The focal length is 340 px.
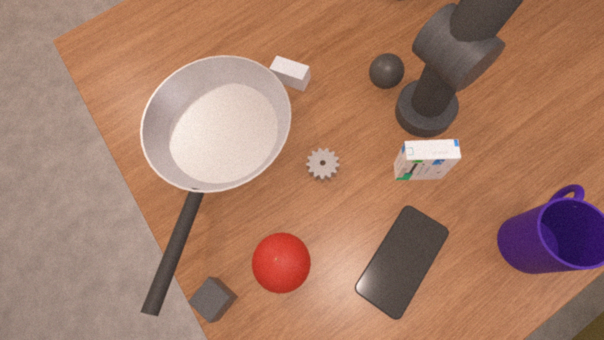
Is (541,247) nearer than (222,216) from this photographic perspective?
Yes

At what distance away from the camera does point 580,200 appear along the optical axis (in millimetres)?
388

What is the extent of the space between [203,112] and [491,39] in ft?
1.420

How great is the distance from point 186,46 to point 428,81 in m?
0.446

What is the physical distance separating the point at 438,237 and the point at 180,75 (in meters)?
0.480

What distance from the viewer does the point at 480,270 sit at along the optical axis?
0.463 m

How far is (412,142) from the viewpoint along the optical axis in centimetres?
44.3

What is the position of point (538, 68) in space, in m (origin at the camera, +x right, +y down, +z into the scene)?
(0.393, -0.169, 0.561)

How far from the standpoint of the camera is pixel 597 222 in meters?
0.390

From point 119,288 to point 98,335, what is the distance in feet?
0.495

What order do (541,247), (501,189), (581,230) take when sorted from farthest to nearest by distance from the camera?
1. (501,189)
2. (581,230)
3. (541,247)

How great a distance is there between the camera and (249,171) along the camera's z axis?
53.6 centimetres

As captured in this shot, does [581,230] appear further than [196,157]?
No

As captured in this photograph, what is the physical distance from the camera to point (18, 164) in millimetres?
1332

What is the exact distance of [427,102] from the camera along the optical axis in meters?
0.477

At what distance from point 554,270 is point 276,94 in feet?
1.466

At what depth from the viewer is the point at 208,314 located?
434 mm

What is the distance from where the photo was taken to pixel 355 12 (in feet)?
2.076

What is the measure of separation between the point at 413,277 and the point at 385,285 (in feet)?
0.129

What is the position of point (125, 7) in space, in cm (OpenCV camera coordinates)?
(-35.8, -33.1, 68.5)

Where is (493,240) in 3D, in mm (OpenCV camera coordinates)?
(269, 99, 475)

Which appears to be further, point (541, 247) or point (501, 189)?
point (501, 189)

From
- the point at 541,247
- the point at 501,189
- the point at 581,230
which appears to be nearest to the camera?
the point at 541,247
